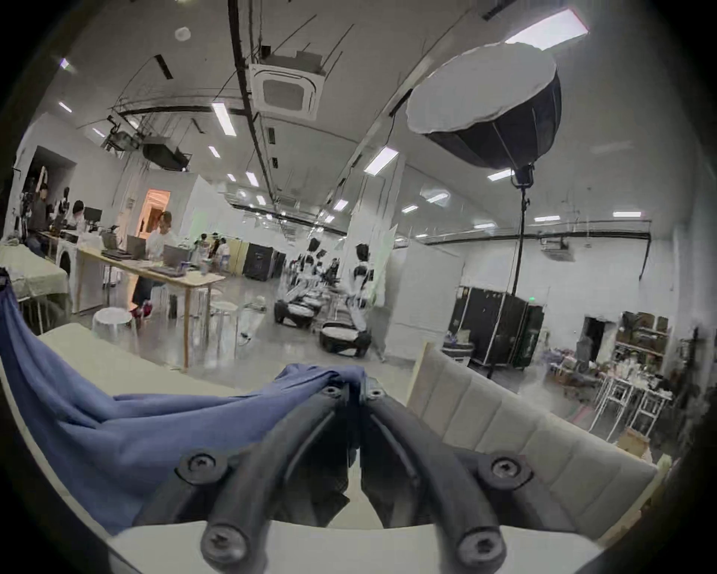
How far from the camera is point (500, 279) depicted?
5885 millimetres

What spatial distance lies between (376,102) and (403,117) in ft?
2.471

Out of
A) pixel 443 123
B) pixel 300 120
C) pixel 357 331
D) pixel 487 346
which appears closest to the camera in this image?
pixel 443 123

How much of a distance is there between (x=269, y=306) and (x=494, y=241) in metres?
7.330

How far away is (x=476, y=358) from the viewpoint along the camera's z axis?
3476 mm

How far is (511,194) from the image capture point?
5.242m

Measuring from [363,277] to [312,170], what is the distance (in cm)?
692.3

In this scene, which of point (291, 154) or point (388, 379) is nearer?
point (388, 379)

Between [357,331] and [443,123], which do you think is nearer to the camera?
[443,123]

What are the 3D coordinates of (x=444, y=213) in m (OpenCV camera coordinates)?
(3.502, -2.978, 7.866)

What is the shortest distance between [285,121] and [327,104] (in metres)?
1.623

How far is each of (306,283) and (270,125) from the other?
5445mm

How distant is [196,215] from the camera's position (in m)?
5.339

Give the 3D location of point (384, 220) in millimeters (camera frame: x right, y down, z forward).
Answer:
(737, -1908, 5874)

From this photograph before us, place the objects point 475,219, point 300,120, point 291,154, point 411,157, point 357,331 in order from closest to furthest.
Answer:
point 357,331, point 300,120, point 411,157, point 291,154, point 475,219

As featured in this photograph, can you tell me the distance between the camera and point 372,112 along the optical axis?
398.9cm

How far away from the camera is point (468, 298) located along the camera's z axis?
13.396 ft

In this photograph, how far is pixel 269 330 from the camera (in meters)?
2.954

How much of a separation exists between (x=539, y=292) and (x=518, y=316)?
99.43 inches

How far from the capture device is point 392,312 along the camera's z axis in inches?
118.69

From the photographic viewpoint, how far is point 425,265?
2997mm

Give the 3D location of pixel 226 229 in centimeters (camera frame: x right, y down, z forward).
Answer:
(-504.5, -219.9, 692.3)
